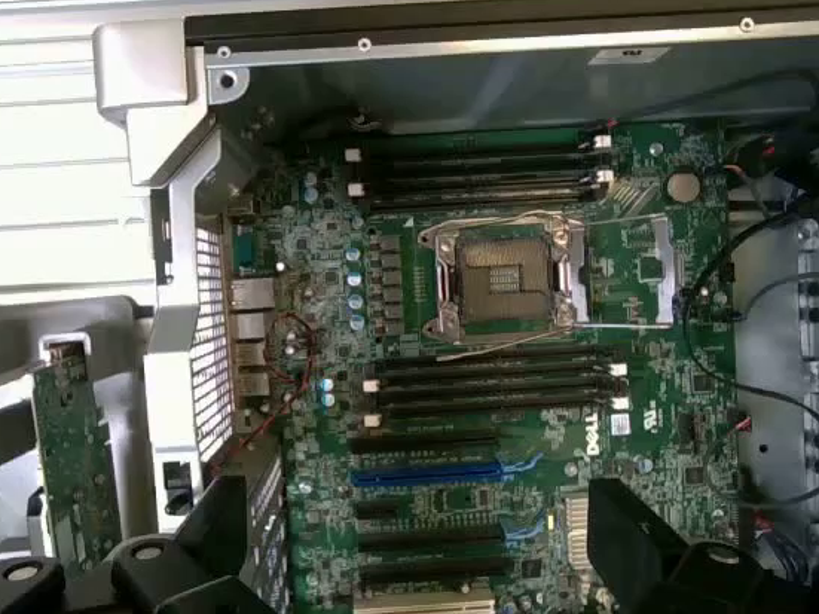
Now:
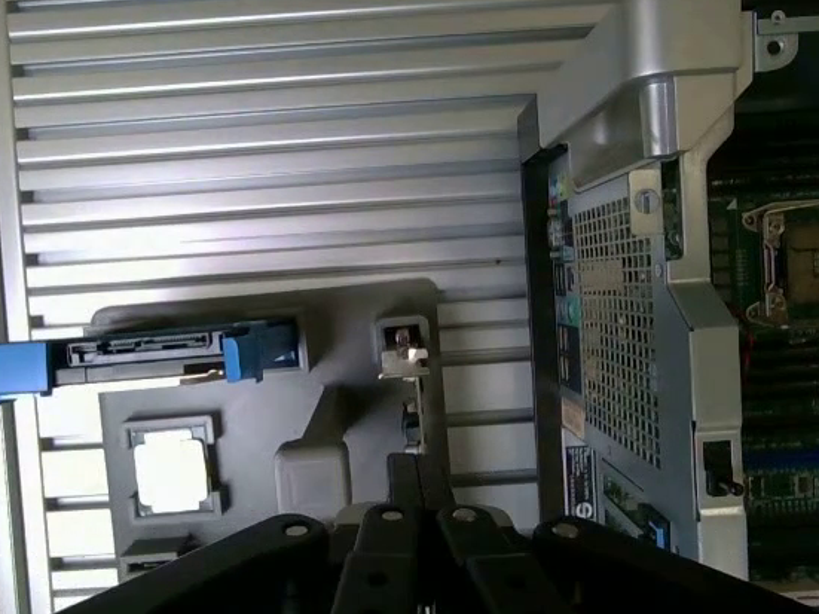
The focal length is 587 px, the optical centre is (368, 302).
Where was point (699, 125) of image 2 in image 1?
[158, 156]
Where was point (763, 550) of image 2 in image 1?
[444, 562]
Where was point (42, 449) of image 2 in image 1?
out of view
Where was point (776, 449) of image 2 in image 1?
[455, 463]
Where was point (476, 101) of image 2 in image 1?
hidden
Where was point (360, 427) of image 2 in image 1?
hidden
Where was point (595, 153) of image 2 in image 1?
hidden
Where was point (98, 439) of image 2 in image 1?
out of view
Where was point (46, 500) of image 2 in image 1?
out of view
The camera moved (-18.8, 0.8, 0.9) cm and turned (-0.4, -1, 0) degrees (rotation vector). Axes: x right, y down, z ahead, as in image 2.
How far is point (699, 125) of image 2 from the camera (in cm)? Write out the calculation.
In image 1: (158, 156)
Lens distortion: small
With the camera's turn undone = (158, 156) rotated by (0.4, 1, 0) degrees = (169, 153)
Shift in x = 169 - 699 = -530 px
Pixels from centre = 169 - 368 = -199 px
Depth = (focal length * move right - pixels from centre * move ahead) / shift = (587 * (-18.8) - (-199) * 0.9) / (-530) = (-11035.6 - (-179.1)) / (-530) = -10856.5 / (-530) = 20.5 cm
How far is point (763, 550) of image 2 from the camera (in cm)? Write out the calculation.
In image 1: (444, 562)
Lens distortion: small
With the camera's turn undone = (444, 562) rotated by (0.4, 1, 0) degrees = (454, 558)
Shift in x = 454 - 763 = -309 px
Pixels from centre = 454 - 368 = 86 px
Depth = (focal length * move right - pixels from centre * move ahead) / shift = (587 * (-18.8) - 86 * 0.9) / (-309) = (-11035.6 - 77.4) / (-309) = -11113 / (-309) = 36.0 cm
